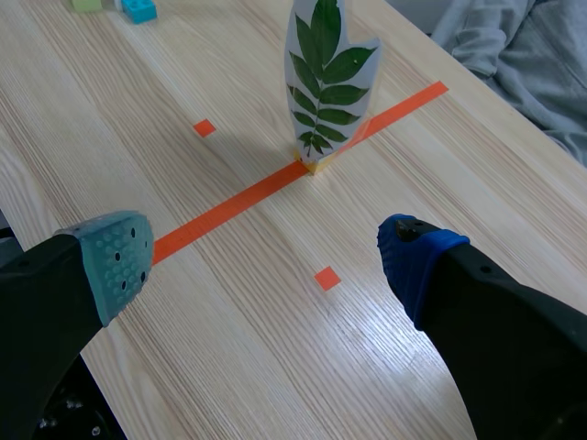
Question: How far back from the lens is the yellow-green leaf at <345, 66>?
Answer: 26.9 cm

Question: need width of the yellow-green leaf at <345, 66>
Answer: 1.9 cm

